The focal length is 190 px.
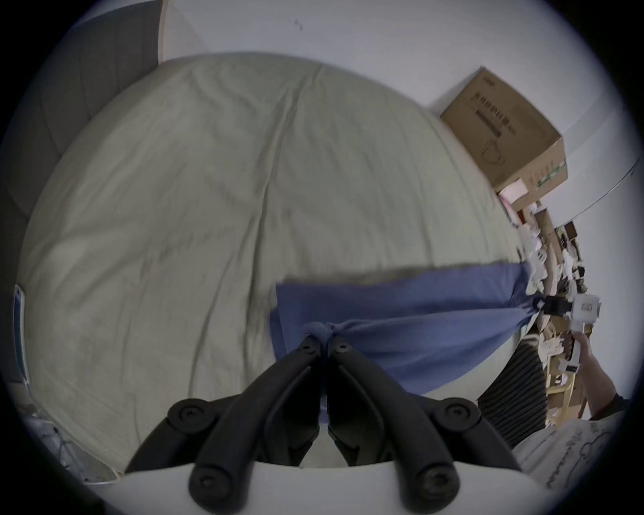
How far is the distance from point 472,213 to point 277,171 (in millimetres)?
452

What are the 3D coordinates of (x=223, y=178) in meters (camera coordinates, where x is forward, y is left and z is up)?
(0.187, 0.113, 0.092)

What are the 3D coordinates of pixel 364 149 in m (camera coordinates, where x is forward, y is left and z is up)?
(0.291, -0.073, 0.188)

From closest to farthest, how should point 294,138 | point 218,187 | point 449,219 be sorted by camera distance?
point 218,187, point 294,138, point 449,219

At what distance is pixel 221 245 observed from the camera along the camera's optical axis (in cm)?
16.2

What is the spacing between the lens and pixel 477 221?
1.190 ft

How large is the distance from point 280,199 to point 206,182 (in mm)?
89

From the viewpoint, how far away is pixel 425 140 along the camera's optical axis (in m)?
0.438

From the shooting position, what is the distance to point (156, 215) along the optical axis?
0.147 metres

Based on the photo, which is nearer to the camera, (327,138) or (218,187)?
(218,187)

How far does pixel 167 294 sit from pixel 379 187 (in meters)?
0.291

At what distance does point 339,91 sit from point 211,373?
25.02 inches

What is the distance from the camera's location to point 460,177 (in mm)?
432

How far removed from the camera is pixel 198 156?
18.6cm

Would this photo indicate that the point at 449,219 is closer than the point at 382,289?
No

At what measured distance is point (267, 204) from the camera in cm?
19.3

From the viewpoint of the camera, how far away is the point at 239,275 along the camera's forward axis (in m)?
0.159

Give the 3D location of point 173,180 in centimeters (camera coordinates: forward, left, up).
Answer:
(16.6, 17.3, 9.0)

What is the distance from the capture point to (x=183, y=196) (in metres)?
0.164

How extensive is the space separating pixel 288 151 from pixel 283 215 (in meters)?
0.109

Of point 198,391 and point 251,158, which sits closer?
point 198,391

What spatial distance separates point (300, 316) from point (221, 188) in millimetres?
158

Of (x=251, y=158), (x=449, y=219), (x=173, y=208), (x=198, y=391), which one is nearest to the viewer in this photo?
(x=198, y=391)
